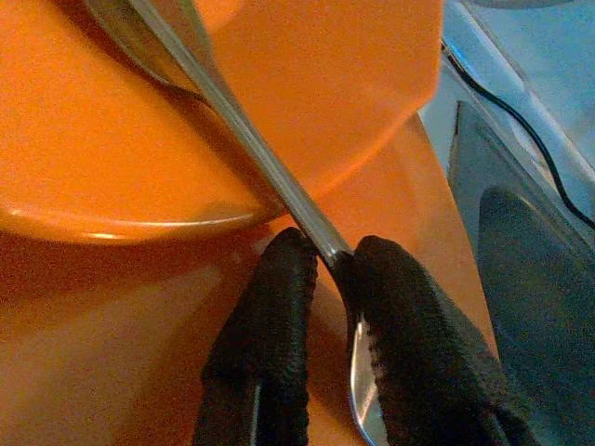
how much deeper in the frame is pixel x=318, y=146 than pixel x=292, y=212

Estimated 1.0 inches.

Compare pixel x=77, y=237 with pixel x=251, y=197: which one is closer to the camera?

Looks like pixel x=77, y=237.

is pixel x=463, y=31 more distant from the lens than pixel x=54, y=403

yep

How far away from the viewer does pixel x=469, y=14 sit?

The depth is 13.4 inches.

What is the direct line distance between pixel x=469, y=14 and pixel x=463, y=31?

Somewhere around 0.6 inches.

